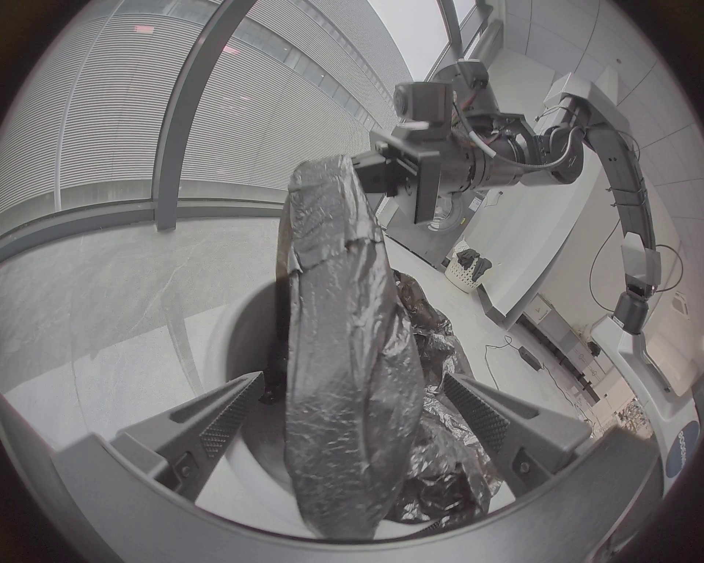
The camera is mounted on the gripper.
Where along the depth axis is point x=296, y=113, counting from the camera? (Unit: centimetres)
66 cm

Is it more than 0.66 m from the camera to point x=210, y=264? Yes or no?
No

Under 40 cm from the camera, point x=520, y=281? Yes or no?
No

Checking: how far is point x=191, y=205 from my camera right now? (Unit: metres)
0.55 m

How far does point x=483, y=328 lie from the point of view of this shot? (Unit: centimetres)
98 cm

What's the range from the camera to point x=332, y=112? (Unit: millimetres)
779 mm

